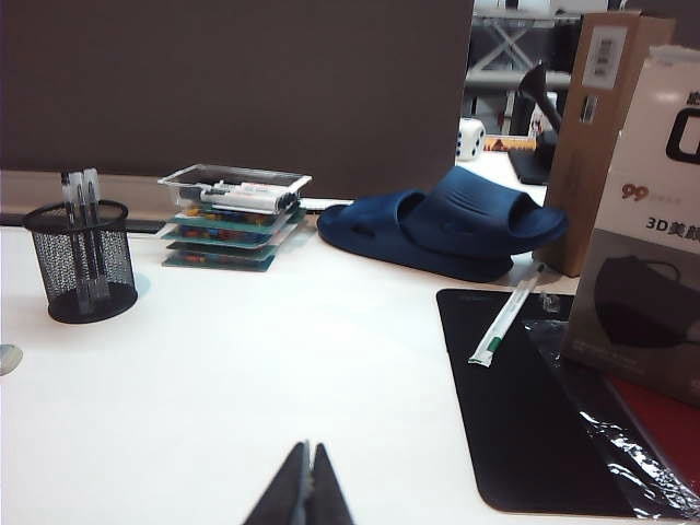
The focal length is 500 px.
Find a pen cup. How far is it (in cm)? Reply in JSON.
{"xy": [83, 259], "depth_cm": 47.1}
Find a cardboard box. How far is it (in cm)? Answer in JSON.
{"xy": [616, 41], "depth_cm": 51.7}
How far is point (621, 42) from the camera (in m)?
0.51
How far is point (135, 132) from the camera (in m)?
0.77
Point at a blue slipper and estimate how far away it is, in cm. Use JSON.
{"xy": [473, 216], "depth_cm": 57.2}
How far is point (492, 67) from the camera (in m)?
3.63
